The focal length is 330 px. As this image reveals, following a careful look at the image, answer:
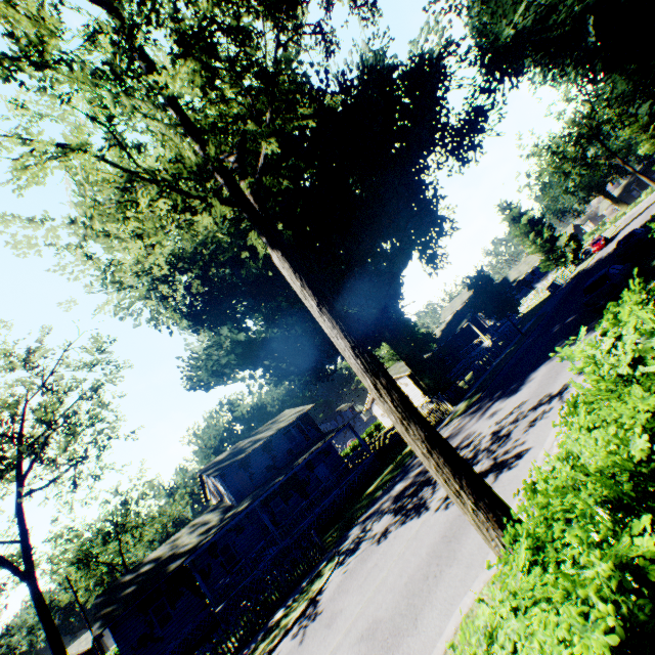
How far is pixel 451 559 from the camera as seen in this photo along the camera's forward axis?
8.30 m

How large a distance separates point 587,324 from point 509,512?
630 inches

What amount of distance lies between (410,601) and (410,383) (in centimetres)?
3316

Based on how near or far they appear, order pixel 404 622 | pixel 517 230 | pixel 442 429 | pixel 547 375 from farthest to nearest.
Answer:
pixel 517 230 > pixel 442 429 > pixel 547 375 > pixel 404 622

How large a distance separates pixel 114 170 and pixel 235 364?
50.9 feet

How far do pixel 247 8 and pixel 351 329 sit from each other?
658 cm

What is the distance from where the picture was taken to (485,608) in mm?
3064

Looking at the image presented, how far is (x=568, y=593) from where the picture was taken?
7.72ft

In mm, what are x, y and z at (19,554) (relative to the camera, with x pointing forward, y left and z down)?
(28156, 26440, 19489)

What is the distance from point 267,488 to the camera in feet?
79.4

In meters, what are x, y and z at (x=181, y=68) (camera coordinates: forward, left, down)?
(7.11, 3.16, -5.63)

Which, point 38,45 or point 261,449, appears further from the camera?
point 261,449

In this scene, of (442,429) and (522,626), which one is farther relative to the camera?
(442,429)

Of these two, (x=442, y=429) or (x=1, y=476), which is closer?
(x=442, y=429)

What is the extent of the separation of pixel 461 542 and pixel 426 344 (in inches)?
1511

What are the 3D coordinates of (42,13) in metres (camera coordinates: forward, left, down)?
(6.23, 5.43, -5.97)

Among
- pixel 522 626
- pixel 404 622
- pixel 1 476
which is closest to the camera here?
pixel 522 626

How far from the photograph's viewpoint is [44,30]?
19.5 ft

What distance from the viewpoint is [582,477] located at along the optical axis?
3.66 m

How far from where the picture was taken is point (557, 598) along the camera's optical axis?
7.88 ft

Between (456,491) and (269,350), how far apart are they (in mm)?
16307

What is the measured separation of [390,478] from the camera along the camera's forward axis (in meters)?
21.2

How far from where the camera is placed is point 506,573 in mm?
3279
